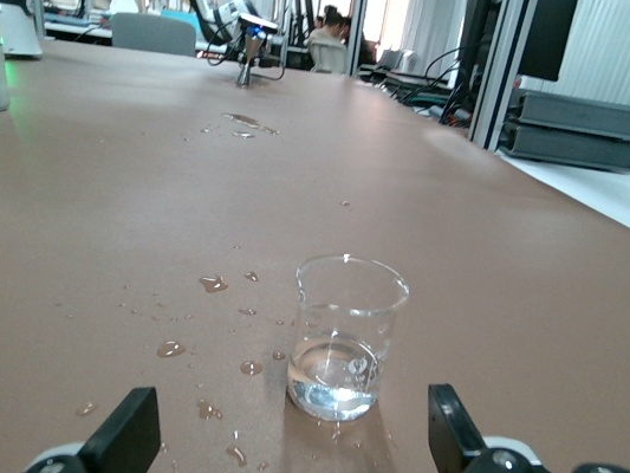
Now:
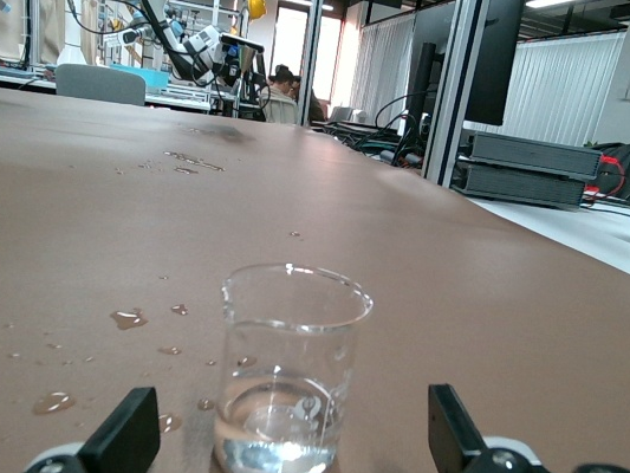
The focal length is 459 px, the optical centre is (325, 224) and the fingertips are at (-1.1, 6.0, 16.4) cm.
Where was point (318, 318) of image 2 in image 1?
[366, 303]
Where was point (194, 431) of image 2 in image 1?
[272, 374]
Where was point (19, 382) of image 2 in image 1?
[144, 332]
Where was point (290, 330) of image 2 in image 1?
[344, 312]
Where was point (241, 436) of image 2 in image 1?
[307, 380]
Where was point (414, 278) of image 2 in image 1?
[452, 250]
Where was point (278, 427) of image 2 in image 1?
[334, 376]
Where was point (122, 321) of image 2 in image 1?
[208, 285]
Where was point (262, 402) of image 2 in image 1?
[322, 357]
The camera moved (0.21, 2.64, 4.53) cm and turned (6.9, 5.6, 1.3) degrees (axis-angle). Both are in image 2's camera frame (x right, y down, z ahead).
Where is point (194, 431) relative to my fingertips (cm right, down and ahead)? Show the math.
Same point in image 1: (272, 374)
Lens distortion: small
Without the rotation = (272, 374) rotated by (-6.9, -5.6, -1.3) degrees = (226, 443)
Parallax in x = 226 - 194 = 32 px
Pixels from centre = 226 - 325 = -99 px
Depth = (focal length * move right - pixels from centre * move ahead) / parallax = (459 * 0.21 - (-99) * 4.53) / 32 = (96.39 - (-448.47)) / 32 = 544.86 / 32 = 17.0 cm
Right of the camera = (x - centre x) * depth / focal length = (194 - 325) * 17.0 / 459 = -4.9 cm
Down from the camera = (y - centre y) * depth / focal length = (431 - 224) * 17.0 / 459 = 7.7 cm
From the fingertips = (right, down, depth) - fingertips = (-4.9, 7.7, 17.0) - (-1.1, 6.0, 16.4) = (-3.8, 1.7, 0.6) cm
Between the fingers? maybe
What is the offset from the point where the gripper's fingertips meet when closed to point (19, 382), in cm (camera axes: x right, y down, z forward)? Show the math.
Same point in image 1: (144, 332)
Lens distortion: small
Without the rotation = (144, 332) rotated by (-6.9, -5.6, -1.3) degrees = (85, 404)
Parallax in x = 85 - 19 = 66 px
Pixels from centre = 85 - 325 = -240 px
Depth = (focal length * move right - pixels from centre * move ahead) / parallax = (459 * 0.21 - (-240) * 4.53) / 66 = (96.39 - (-1087.2)) / 66 = 1183.59 / 66 = 17.9 cm
Right of the camera ≈ -12.1 cm
Down from the camera ≈ 6.3 cm
From the fingertips = (right, down, depth) - fingertips = (-12.1, 6.3, 17.9) - (-1.1, 6.0, 16.4) = (-11.0, 0.3, 1.5) cm
Between the fingers? no
